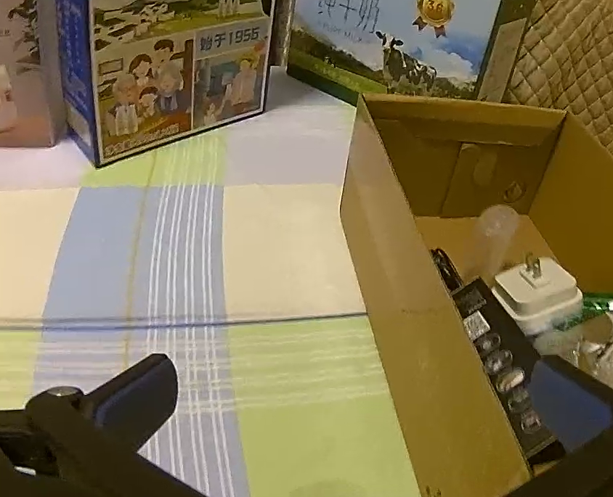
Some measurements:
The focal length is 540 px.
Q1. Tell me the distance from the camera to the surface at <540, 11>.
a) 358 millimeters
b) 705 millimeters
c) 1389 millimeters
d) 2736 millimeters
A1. b) 705 millimeters

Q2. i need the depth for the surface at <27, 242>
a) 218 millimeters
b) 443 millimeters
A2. b) 443 millimeters

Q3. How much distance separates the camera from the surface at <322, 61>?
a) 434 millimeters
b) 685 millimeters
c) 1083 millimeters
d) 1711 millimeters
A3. b) 685 millimeters

